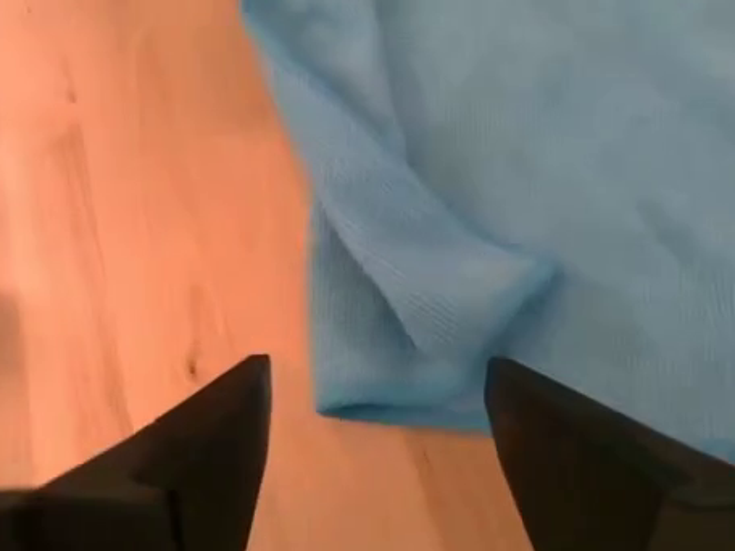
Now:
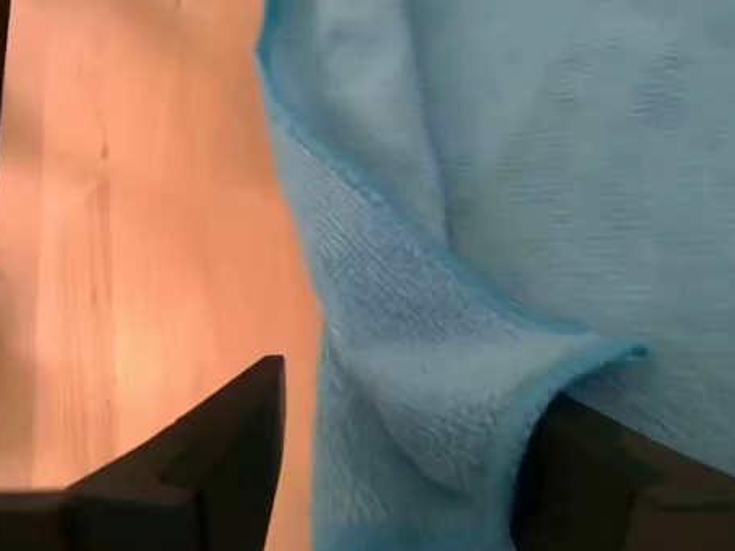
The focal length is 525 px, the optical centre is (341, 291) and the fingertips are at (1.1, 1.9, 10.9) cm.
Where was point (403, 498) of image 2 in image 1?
[393, 363]
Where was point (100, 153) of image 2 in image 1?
[67, 99]
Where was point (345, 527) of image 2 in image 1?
[344, 384]
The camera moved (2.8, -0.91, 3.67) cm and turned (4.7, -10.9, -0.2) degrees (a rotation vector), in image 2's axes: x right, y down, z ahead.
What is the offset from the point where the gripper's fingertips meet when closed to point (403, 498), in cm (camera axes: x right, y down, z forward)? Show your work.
In image 1: (393, 363)
Lens distortion: small
Corrected for the turn = (393, 363) rotated by (-4.7, 10.9, 0.2) degrees = (498, 412)
Parallax in x = 498 − 403 = 95 px
Pixels from centre = 498 − 341 = 157 px
Depth = (focal length × move right − pixels from centre × move ahead) ÷ parallax = (525 × 2.8 − 157 × 3.67) ÷ 95 = (1470 − 576.19) ÷ 95 = 893.81 ÷ 95 = 9.4 cm
Right of the camera = (x − centre x) × depth ÷ focal length = (403 − 341) × 9.4 ÷ 525 = 1.1 cm
Down from the camera = (y − centre y) × depth ÷ focal length = (498 − 291) × 9.4 ÷ 525 = 3.7 cm
From the fingertips = (right, down, depth) − fingertips = (1.1, 3.7, 9.4) − (1.1, 1.9, 10.9) = (0.0, 1.8, -1.5) cm
Is that point where the fingertips would close? maybe
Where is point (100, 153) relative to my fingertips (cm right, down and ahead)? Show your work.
In image 1: (67, 99)
Lens distortion: small
Corrected for the turn = (67, 99) rotated by (-4.7, 10.9, 0.2) degrees = (189, 158)
Parallax in x = 189 − 100 = 89 px
Pixels from centre = 189 − 341 = -152 px
Depth = (focal length × move right − pixels from centre × move ahead) ÷ parallax = (525 × 2.8 − (-152) × 3.67) ÷ 89 = (1470 − (-557.84)) ÷ 89 = 2027.84 ÷ 89 = 22.8 cm
Right of the camera = (x − centre x) × depth ÷ focal length = (100 − 341) × 22.8 ÷ 525 = -10.5 cm
Down from the camera = (y − centre y) × depth ÷ focal length = (153 − 291) × 22.8 ÷ 525 = -6.0 cm
From the fingertips = (right, down, depth) − fingertips = (-10.5, -6.0, 22.8) − (1.1, 1.9, 10.9) = (-11.6, -7.9, 11.9) cm
Is that point where the fingertips would close? no
